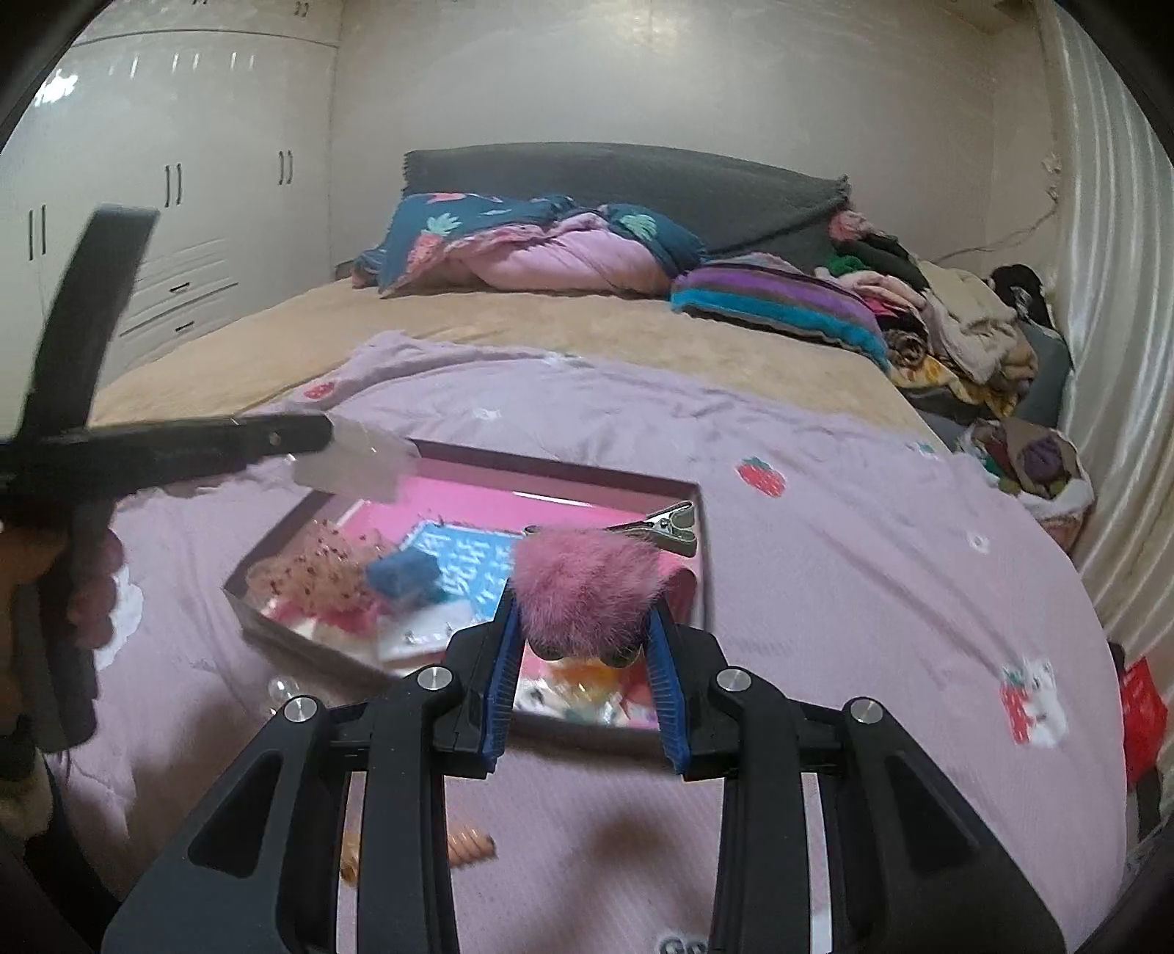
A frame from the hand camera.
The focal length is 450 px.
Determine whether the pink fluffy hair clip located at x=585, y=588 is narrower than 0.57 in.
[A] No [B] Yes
A
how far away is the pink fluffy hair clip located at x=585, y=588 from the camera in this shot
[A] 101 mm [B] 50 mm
A
